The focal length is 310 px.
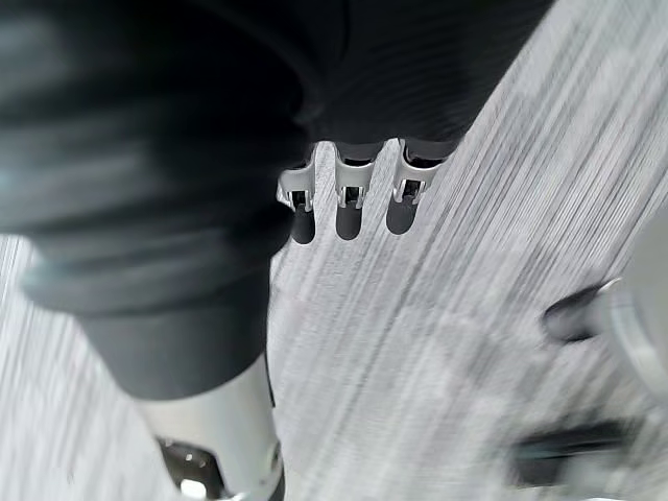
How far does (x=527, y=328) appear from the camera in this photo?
0.515m

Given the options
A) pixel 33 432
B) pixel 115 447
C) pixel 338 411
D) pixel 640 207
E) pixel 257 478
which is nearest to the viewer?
pixel 257 478

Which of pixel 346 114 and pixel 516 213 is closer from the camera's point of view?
pixel 346 114

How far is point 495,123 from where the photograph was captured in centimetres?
53.2

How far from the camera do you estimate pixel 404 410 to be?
599mm

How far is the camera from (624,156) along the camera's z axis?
0.466m

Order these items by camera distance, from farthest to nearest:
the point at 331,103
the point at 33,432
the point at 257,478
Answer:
the point at 33,432 > the point at 257,478 > the point at 331,103

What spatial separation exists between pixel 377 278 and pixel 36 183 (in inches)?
23.40

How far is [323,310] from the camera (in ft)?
2.194

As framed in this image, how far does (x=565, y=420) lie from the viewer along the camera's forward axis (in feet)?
1.655

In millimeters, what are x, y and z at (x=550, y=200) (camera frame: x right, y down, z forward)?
(357, -100, 502)

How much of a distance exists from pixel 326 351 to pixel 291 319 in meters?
0.103

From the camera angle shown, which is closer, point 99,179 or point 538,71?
point 99,179

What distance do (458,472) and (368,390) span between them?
201 mm

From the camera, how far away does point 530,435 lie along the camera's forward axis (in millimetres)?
523

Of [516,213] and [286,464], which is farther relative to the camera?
[286,464]

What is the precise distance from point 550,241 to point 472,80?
0.544 metres

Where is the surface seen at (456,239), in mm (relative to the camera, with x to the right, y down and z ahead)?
(229, -42, 555)

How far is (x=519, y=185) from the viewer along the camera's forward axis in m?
0.518

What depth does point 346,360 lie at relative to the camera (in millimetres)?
648

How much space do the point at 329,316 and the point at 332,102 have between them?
0.617m

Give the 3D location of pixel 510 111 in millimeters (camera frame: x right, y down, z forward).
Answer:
(306, -253, 524)

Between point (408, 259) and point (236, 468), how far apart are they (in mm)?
543
